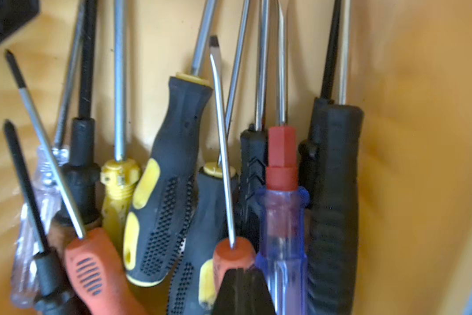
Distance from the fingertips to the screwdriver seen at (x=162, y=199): 4.0 cm.
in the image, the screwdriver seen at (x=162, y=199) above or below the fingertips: Above.
